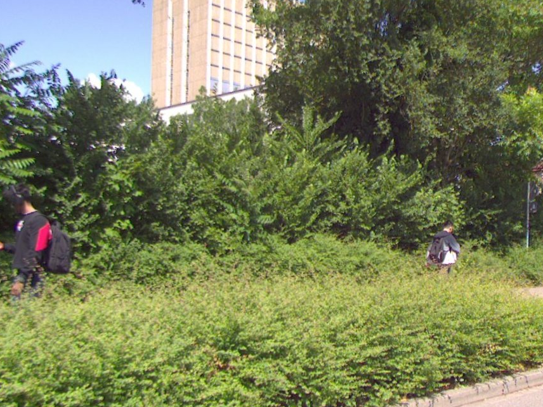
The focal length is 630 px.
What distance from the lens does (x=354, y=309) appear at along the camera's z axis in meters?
5.53

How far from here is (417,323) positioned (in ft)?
18.9

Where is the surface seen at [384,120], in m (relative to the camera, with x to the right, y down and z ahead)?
(3.39, -2.38, 18.63)

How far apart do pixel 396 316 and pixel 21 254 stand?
143 inches

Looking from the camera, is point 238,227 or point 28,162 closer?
point 28,162

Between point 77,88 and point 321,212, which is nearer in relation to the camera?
point 77,88

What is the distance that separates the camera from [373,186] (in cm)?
1543

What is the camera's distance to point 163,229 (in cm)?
1160

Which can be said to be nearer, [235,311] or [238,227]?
[235,311]

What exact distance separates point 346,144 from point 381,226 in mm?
2772

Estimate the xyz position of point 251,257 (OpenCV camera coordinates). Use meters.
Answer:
(-0.37, 1.00, 12.16)

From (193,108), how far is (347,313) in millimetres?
47510

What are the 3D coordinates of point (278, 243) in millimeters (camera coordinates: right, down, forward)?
(159, 807, 13309)

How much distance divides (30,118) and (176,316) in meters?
6.07

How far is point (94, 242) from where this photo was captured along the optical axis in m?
10.8

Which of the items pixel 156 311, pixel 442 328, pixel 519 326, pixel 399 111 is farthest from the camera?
pixel 399 111

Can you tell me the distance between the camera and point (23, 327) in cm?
419

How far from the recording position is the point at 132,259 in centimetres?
1098

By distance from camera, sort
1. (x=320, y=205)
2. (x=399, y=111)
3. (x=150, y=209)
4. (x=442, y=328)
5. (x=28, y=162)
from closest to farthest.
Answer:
(x=442, y=328) → (x=28, y=162) → (x=150, y=209) → (x=320, y=205) → (x=399, y=111)

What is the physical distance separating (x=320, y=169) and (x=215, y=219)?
3324 mm

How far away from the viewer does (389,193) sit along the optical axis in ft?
50.0

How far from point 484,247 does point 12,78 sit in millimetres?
12109

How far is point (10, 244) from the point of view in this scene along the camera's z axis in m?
6.38
